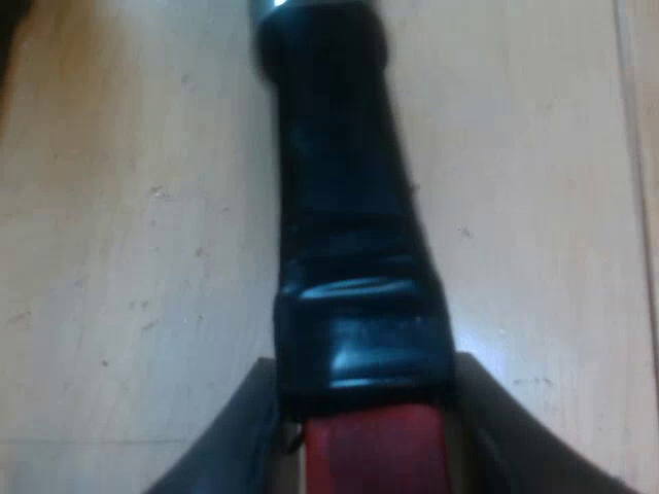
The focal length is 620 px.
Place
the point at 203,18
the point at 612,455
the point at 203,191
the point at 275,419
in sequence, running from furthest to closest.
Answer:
the point at 203,18 > the point at 203,191 > the point at 612,455 > the point at 275,419

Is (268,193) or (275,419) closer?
(275,419)

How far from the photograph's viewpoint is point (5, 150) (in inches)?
10.15

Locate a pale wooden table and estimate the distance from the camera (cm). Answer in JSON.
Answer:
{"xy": [124, 206], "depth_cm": 24.5}

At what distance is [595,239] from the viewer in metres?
0.22

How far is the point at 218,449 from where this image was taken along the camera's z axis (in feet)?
0.28

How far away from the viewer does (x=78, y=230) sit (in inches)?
9.58

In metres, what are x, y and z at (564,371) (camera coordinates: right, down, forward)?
(0.076, 0.036, 0.209)

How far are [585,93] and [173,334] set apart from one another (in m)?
0.18

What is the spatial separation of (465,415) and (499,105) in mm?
174

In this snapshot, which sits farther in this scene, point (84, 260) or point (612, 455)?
point (84, 260)

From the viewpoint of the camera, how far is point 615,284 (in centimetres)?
21.7

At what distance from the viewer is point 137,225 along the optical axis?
0.24 metres

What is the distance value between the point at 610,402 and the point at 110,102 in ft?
0.73

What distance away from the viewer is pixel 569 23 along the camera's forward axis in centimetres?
25.1

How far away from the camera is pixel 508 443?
0.276 ft

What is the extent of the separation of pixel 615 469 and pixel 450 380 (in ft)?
0.44

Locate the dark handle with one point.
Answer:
(345, 206)

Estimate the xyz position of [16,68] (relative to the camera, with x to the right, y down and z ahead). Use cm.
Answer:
(-13.8, -8.4, 27.0)
